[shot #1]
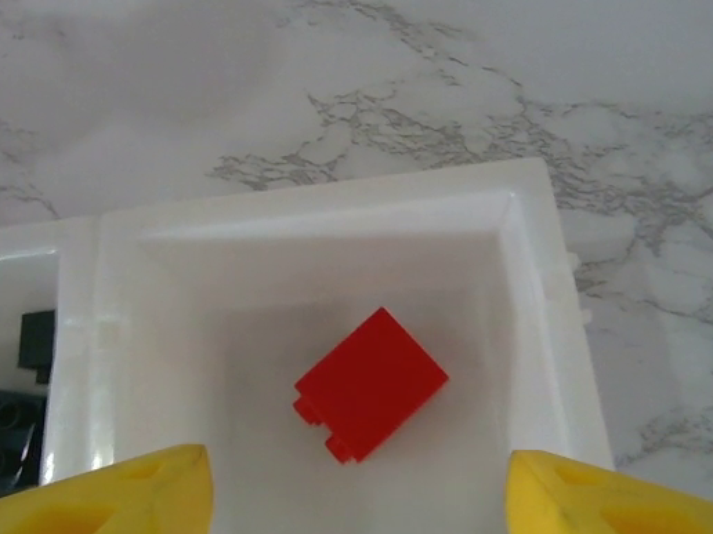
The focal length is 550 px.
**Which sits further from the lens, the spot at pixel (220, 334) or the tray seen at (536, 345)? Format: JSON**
{"result": "spot at pixel (220, 334)"}

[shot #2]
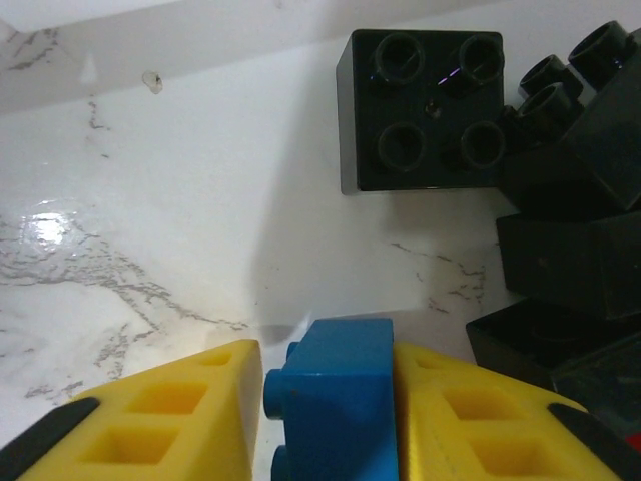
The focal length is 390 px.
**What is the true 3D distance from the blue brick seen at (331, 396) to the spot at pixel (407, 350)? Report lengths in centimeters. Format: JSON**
{"result_cm": 2.2}

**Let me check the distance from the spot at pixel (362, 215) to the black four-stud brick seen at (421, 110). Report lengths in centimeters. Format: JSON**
{"result_cm": 3.0}

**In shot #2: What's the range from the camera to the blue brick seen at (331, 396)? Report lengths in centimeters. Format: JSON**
{"result_cm": 7.0}

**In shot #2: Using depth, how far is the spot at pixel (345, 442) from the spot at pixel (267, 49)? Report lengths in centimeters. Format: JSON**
{"result_cm": 8.6}

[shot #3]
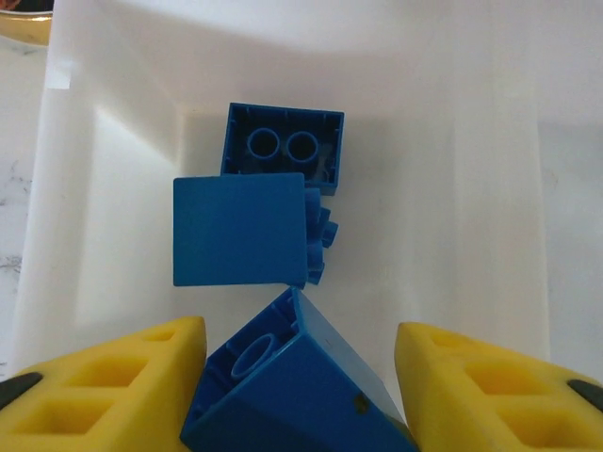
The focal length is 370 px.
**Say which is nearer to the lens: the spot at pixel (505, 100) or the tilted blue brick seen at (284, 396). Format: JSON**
{"result": "tilted blue brick seen at (284, 396)"}

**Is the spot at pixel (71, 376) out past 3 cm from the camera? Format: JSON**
{"result": true}

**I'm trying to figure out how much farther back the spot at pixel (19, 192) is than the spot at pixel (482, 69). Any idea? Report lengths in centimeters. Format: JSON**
{"result_cm": 7.7}

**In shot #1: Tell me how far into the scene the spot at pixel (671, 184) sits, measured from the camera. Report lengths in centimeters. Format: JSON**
{"result_cm": 21.6}

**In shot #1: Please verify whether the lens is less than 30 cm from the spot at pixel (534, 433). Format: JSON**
{"result": true}

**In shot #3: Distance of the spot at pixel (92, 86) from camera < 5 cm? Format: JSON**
{"result": false}

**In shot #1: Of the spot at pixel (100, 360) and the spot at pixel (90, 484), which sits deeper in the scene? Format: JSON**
{"result": "spot at pixel (100, 360)"}

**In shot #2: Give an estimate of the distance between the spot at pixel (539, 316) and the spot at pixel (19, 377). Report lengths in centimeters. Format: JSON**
{"result_cm": 12.2}

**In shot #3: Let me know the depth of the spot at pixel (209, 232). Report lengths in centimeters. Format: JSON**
{"result_cm": 10.8}

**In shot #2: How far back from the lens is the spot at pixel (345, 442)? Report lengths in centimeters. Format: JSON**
{"result_cm": 7.2}

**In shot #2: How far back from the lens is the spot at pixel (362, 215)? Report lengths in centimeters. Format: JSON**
{"result_cm": 9.7}

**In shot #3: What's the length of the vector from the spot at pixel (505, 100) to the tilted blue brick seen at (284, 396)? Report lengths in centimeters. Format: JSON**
{"result_cm": 9.1}

